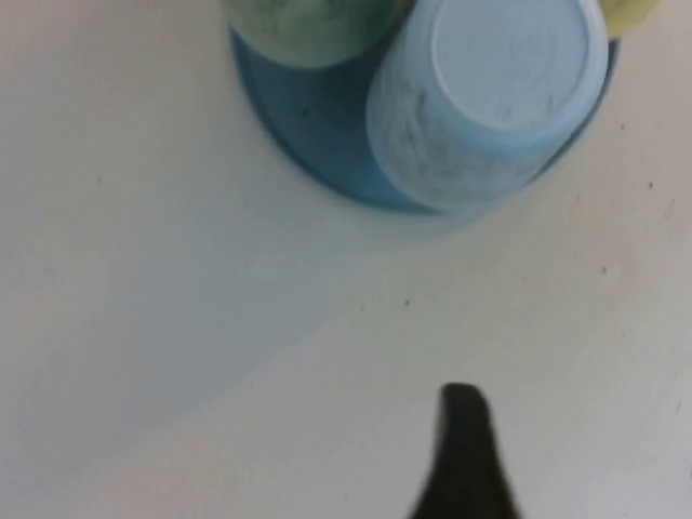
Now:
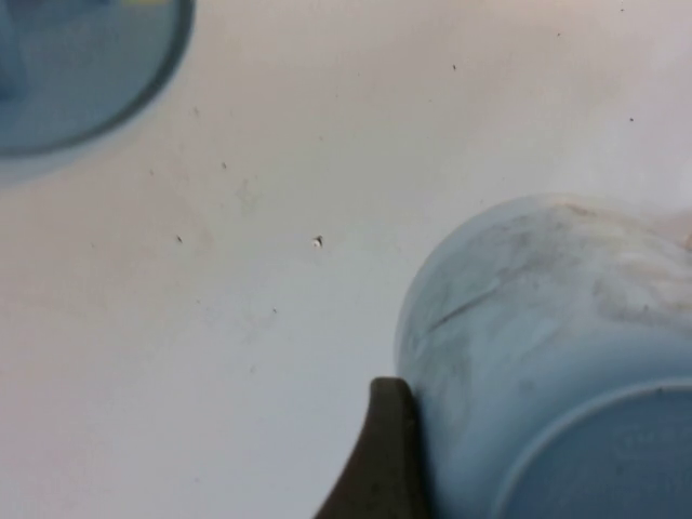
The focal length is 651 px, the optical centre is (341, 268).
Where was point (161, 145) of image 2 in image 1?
[583, 174]
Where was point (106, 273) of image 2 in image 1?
[533, 303]
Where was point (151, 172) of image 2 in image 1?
[573, 202]
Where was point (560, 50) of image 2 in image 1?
out of view
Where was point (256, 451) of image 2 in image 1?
[680, 481]
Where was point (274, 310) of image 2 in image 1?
out of view
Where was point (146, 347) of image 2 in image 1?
[571, 374]
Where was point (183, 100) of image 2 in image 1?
[605, 124]
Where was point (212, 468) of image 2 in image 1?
[636, 494]
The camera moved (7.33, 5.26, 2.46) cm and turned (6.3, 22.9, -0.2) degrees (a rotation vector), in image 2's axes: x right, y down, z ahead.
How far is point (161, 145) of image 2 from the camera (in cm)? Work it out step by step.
Same point in image 1: (583, 174)
Lens distortion: small
Corrected for the turn = (583, 174) rotated by (-6.3, -22.9, 0.2) degrees = (312, 251)
Parallax in x = 312 - 161 = 151 px
Pixels from centre = 312 - 341 = -29 px
Depth = (focal length * move right - pixels from centre * move ahead) / parallax = (651 * 7.33 - (-29) * 2.46) / 151 = (4771.83 - (-71.34)) / 151 = 4843.17 / 151 = 32.1 cm
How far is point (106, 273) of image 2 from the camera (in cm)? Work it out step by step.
Same point in image 1: (533, 303)
Lens distortion: small
Corrected for the turn = (533, 303) rotated by (-6.3, -22.9, 0.2) degrees = (267, 374)
Parallax in x = 267 - 106 = 161 px
Pixels from centre = 267 - 341 = -74 px
Depth = (focal length * move right - pixels from centre * move ahead) / parallax = (651 * 7.33 - (-74) * 2.46) / 161 = (4771.83 - (-182.04)) / 161 = 4953.87 / 161 = 30.8 cm
